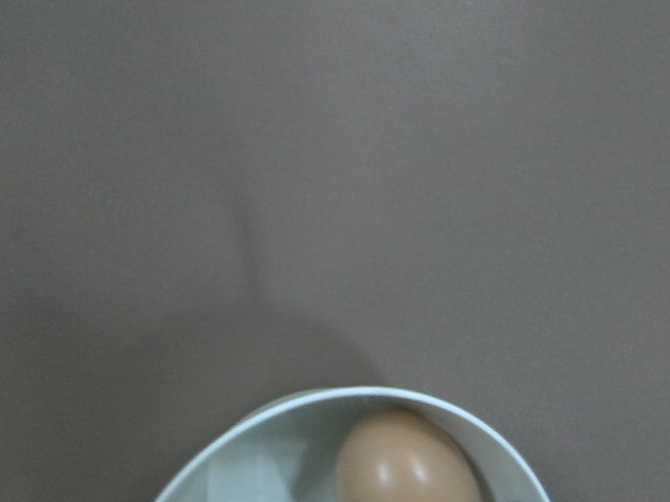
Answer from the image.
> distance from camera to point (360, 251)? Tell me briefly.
Around 169 millimetres.
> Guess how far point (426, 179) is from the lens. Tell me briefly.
175 millimetres or so.
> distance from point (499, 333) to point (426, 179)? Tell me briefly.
Straight line: 62 millimetres.
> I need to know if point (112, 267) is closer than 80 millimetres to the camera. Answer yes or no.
no
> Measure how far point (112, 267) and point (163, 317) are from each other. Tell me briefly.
The distance is about 22 millimetres.
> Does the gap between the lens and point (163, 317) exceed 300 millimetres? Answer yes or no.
no
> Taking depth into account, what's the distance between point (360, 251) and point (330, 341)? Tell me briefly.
That's roughly 32 millimetres.
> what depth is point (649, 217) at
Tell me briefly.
It's roughly 192 millimetres from the lens.
